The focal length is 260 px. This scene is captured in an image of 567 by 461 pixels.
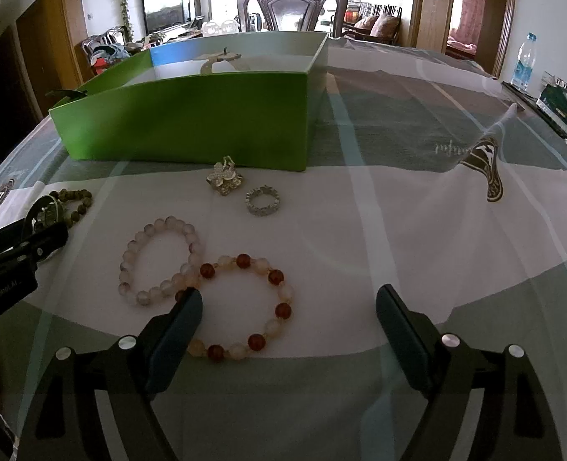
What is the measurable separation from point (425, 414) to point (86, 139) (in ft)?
0.979

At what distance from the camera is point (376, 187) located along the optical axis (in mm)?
173

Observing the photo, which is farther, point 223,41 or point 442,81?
point 442,81

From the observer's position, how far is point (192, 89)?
0.148 m

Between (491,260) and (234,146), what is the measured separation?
0.654 ft

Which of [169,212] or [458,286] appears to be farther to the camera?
[169,212]

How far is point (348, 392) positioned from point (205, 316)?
77mm

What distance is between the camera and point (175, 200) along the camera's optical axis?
170mm

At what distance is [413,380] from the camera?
68 millimetres

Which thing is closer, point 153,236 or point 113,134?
point 153,236

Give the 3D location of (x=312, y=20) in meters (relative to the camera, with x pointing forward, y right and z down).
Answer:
(0.770, 0.112, -0.840)

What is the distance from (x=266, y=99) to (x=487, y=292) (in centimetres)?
18.4

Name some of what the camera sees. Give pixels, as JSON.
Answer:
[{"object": "red-and-cream bead bracelet", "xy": [247, 304]}]

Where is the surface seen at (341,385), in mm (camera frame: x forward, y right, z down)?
(96, 25, 68)

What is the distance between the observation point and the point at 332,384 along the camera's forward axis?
97 mm

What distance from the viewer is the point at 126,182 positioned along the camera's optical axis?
187 millimetres

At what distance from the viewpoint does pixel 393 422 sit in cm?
8.2

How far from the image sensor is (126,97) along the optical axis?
15.1 centimetres
